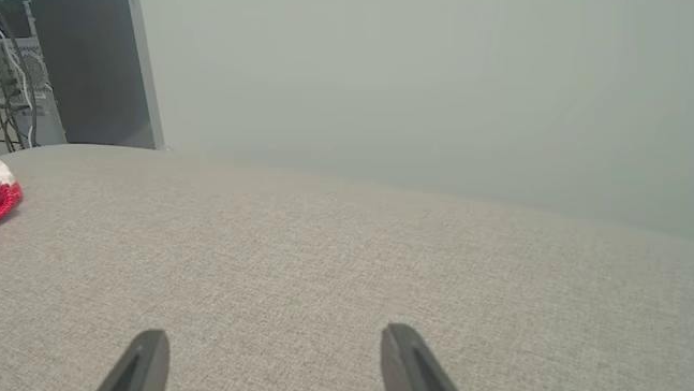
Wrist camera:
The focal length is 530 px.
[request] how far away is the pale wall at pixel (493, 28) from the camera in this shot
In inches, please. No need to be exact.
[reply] 24 in
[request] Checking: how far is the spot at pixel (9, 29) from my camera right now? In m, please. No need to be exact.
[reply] 1.07 m
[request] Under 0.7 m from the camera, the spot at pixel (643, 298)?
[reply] Yes
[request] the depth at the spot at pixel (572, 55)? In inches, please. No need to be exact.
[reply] 23 in
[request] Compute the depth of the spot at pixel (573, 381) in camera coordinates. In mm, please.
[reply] 220 mm
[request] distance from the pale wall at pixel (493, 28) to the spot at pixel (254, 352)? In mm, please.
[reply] 491 mm
